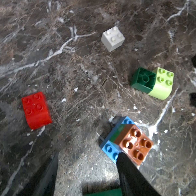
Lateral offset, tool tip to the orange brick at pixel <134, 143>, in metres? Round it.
Approximately 0.06 m to the right.

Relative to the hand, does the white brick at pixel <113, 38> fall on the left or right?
For the white brick at pixel <113, 38>, it's right.

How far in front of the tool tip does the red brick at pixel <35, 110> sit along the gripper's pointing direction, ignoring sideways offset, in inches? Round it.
Estimated 3 in.

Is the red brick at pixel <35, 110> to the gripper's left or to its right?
Easy: left.

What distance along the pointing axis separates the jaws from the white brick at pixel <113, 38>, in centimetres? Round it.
The white brick at pixel <113, 38>: 17 cm.

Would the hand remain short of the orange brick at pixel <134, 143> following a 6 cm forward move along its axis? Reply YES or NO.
NO

